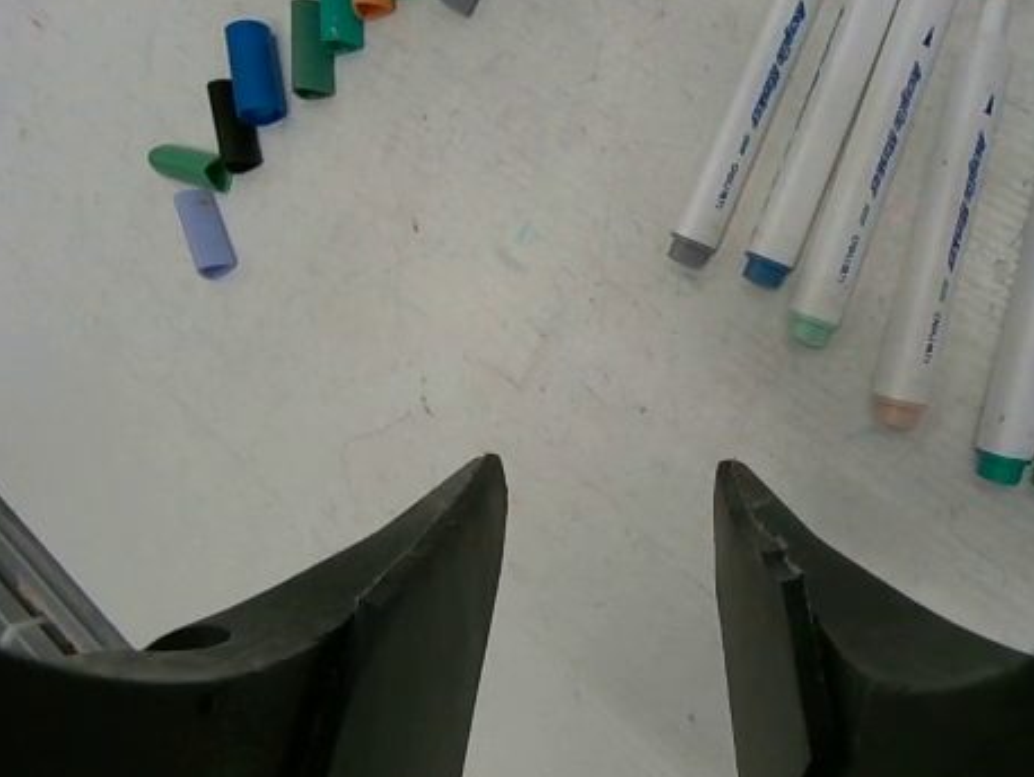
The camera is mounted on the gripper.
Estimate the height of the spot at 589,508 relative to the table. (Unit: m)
0.000 m
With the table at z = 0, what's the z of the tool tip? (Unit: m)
0.096 m
